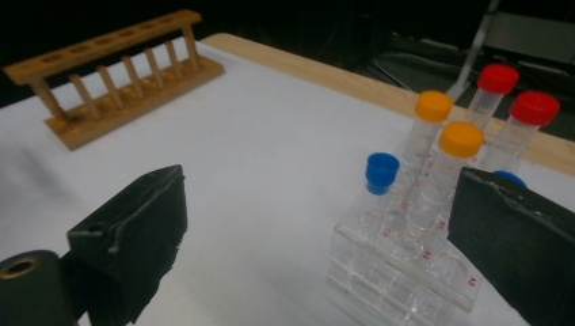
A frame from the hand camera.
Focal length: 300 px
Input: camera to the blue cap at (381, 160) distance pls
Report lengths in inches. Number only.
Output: 6.0
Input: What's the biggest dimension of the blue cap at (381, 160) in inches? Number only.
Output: 0.8
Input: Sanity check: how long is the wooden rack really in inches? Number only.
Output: 8.2
